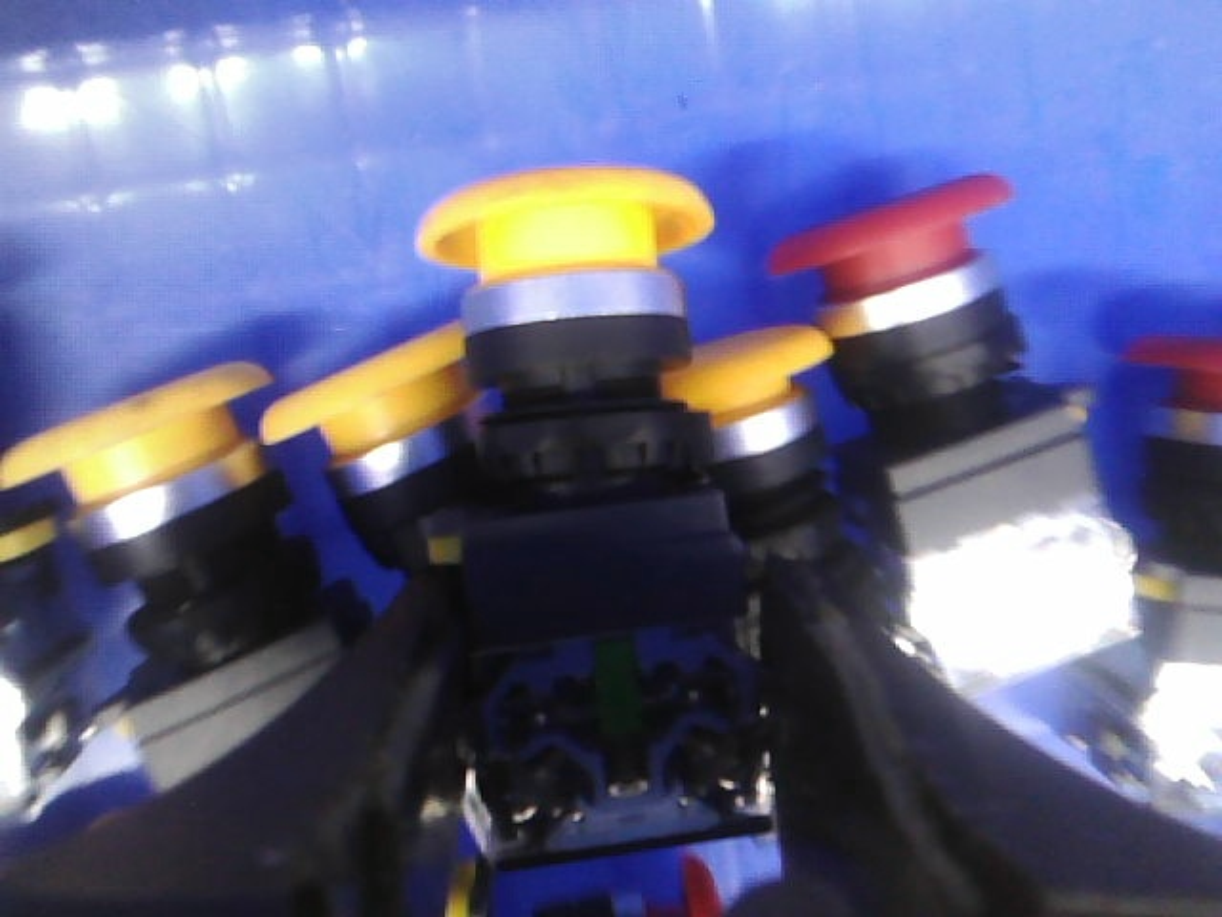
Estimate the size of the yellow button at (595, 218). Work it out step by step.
Actual size ≈ 3.7 cm
Endpoints: (420, 234), (711, 208)
Size in the image = √((711 - 420)² + (234 - 208)²) = 292 px
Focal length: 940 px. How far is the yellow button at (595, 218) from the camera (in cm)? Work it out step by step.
Depth = focal length × actual size / size in the image = 940 × 3.7 / 292 = 11.9 cm
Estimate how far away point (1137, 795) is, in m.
0.161
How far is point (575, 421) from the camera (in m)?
0.111
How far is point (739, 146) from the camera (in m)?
0.163
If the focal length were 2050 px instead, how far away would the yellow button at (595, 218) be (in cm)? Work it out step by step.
Depth = focal length × actual size / size in the image = 2050 × 3.7 / 292 = 26.0 cm
